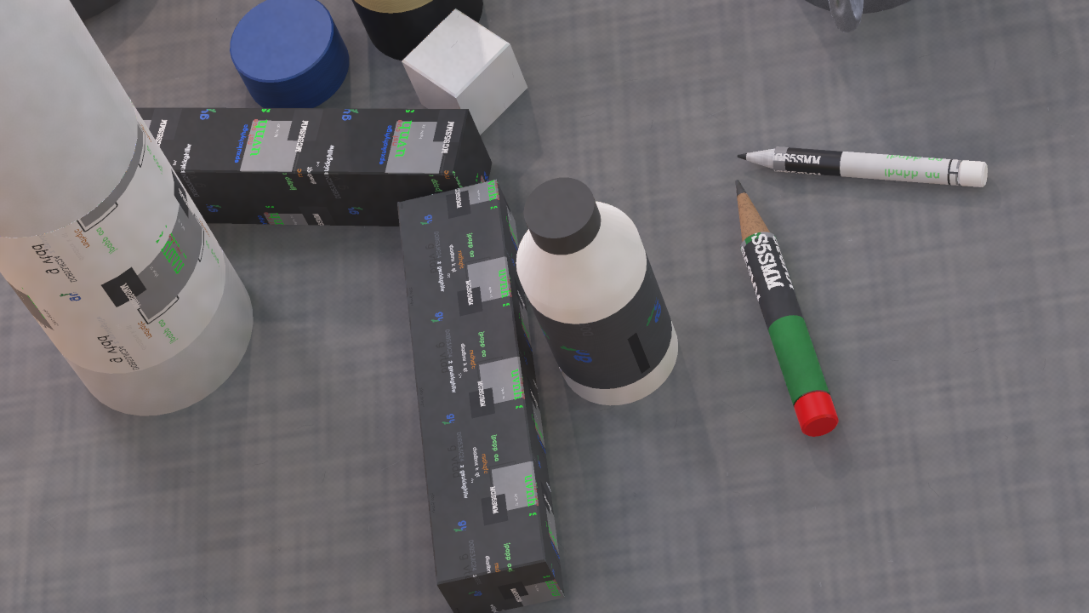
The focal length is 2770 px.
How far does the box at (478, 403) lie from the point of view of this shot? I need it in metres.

1.20 m

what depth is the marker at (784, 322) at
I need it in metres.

1.21 m

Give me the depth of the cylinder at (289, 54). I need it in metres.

1.34 m

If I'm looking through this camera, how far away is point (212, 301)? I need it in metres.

1.25 m

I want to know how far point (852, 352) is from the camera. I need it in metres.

1.22 m

